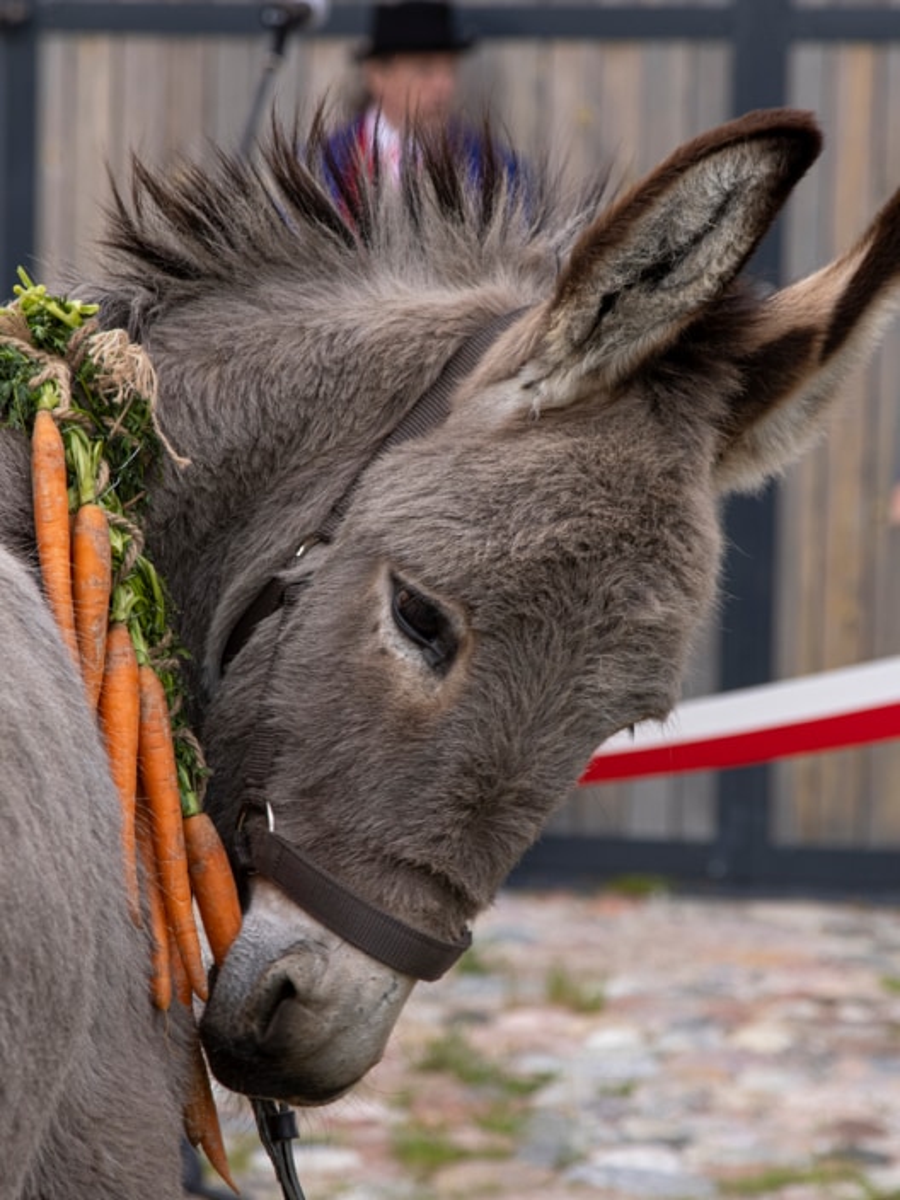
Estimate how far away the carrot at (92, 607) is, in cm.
218.8
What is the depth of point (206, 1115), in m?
2.348
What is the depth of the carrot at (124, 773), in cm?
218.0
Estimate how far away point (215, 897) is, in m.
2.322
